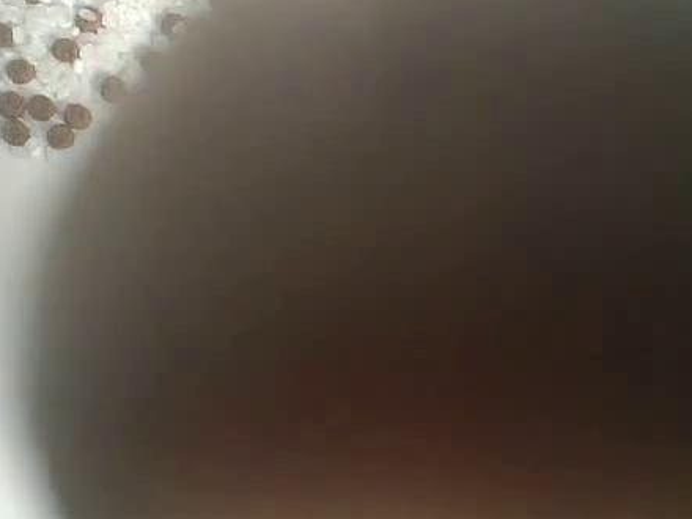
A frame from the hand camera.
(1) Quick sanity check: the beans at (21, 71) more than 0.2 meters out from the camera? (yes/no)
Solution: Yes.
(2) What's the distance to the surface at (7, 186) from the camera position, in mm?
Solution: 242 millimeters.
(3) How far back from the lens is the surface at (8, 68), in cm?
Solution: 23.8 centimeters.
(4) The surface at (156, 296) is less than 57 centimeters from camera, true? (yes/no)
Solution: Yes.
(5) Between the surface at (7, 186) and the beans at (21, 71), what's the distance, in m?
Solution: 0.035 meters.
